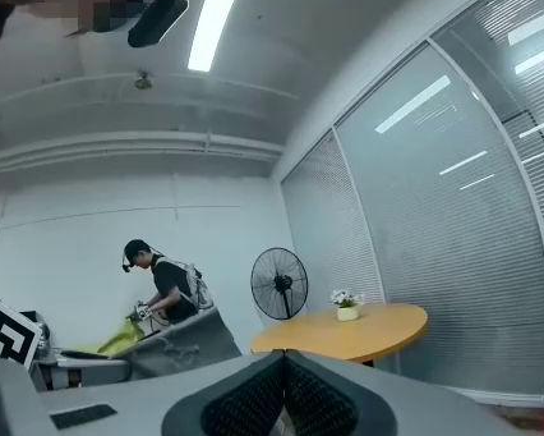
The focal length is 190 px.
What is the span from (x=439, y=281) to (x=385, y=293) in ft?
1.417

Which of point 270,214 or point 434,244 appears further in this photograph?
point 270,214

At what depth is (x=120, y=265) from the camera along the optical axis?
1.719 meters

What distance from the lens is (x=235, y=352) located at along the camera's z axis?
253 mm

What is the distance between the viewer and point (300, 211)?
225.0 cm

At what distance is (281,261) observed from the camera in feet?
6.793

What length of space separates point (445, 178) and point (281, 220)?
6.178 ft

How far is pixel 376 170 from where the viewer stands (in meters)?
1.369

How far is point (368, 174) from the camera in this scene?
4.698 feet

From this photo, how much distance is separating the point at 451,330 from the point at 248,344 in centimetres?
197.4

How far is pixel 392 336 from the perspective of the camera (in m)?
0.550

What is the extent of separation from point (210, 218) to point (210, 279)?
2.434ft

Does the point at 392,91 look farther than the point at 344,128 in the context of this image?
No

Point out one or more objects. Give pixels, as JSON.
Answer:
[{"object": "bag", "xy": [119, 338]}]

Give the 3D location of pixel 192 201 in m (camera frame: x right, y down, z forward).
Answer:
(-0.976, -0.223, 2.318)

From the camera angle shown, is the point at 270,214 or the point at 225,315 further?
the point at 270,214

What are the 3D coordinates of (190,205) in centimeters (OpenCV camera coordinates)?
(-98.3, -17.5, 229.1)

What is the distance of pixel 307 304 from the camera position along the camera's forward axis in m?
2.090
